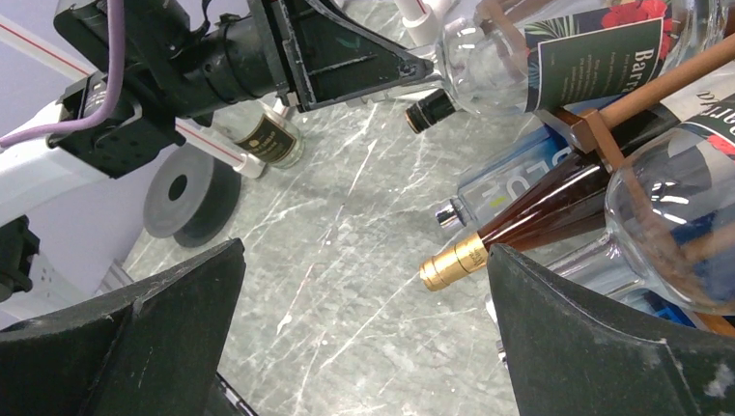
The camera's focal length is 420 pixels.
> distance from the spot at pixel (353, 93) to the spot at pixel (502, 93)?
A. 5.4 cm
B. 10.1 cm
B
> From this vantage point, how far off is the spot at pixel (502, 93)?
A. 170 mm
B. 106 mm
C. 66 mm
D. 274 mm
D
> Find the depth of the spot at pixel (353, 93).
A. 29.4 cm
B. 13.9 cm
A
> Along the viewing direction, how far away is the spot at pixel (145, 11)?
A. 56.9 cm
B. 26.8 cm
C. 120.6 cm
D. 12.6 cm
B
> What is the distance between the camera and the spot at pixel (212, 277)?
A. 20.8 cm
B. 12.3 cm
B
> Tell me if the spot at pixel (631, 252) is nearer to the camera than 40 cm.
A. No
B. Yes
B
